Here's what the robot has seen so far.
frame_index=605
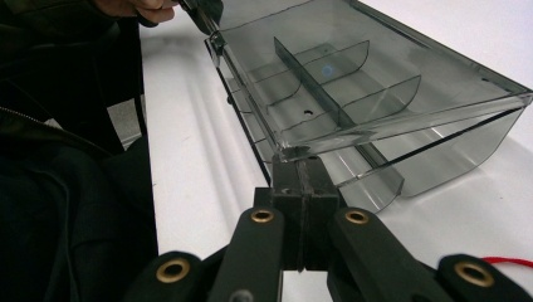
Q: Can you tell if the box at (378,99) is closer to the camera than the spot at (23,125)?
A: Yes.
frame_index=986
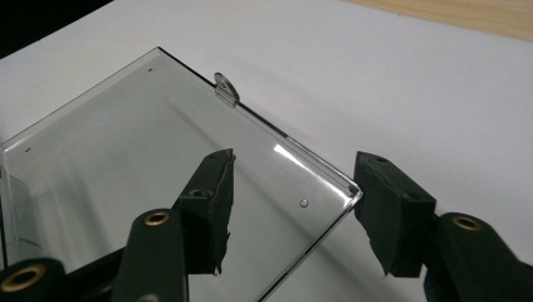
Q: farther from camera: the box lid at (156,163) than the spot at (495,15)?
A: No.
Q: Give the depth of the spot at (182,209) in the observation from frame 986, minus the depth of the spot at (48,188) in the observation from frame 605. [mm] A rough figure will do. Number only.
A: -188
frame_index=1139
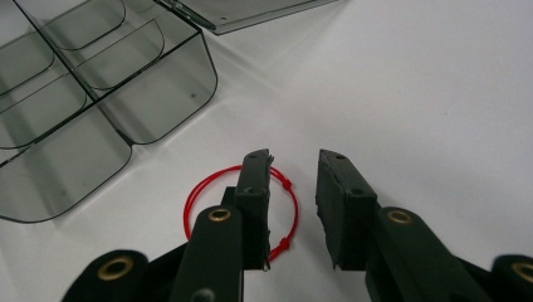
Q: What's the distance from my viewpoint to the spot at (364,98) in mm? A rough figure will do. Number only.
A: 155
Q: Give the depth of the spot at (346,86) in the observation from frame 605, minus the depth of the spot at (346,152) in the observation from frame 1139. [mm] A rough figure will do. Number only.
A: 84
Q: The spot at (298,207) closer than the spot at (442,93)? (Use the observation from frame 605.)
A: Yes.
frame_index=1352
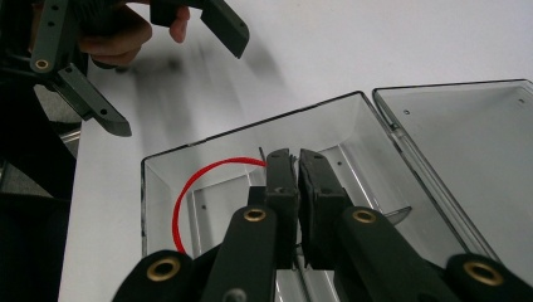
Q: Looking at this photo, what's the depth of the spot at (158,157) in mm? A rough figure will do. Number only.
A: 140
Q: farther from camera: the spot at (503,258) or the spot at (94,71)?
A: spot at (94,71)
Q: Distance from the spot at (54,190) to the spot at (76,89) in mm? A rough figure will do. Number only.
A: 328
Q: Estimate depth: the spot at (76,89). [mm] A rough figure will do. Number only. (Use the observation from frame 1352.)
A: 136
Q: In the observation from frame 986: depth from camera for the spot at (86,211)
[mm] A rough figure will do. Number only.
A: 181
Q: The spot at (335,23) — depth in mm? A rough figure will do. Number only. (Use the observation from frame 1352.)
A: 257
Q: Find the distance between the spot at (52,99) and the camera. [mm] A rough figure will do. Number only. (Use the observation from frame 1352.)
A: 1325
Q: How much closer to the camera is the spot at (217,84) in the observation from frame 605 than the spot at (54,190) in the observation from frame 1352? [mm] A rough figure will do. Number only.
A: 112
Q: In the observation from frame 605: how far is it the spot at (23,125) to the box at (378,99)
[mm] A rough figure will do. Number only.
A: 359
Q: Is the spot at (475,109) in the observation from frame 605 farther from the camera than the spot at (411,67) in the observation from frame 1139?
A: No.
